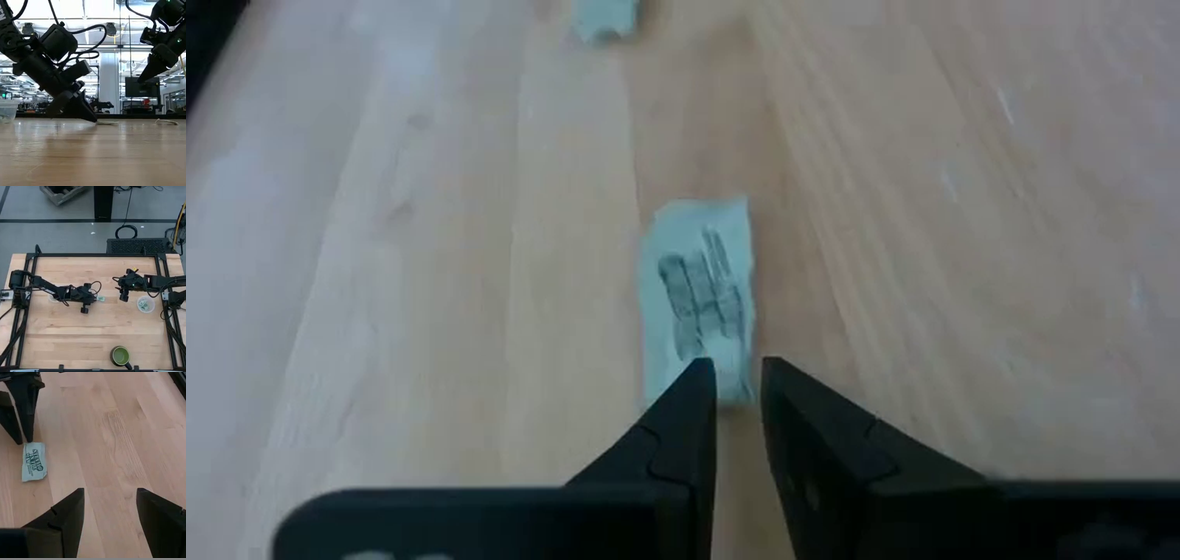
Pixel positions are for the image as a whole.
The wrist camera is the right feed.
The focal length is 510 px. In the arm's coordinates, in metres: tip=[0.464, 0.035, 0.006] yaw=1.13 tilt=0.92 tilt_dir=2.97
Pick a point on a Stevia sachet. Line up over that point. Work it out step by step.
Stevia sachet: pixel (702, 308)
Going straight down, the gripper lands at: (744, 387)
Gap right in the picture ~ -0.009 m
Gap up in the picture ~ 0.022 m
Picture right, in the arm's axes = (cos(yaw), sin(yaw)) = (cos(1.13), sin(1.13)) = (0.427, 0.904)
Picture up, in the arm's axes = (-sin(yaw), cos(yaw)) = (-0.904, 0.427)
Move = gap right * picture right + gap up * picture up = -0.009 * (0.427, 0.904) + 0.022 * (-0.904, 0.427) = (-0.024, 0.001) m
Goal = tip + move = (0.464, 0.035) + (-0.024, 0.001) = (0.440, 0.036) m
Distance to move = sqrt((-0.024)**2 + 0.001**2) = 0.024 m
Lined up to begin with (within 0.02 m)? 0.024 >= 0.02, so no
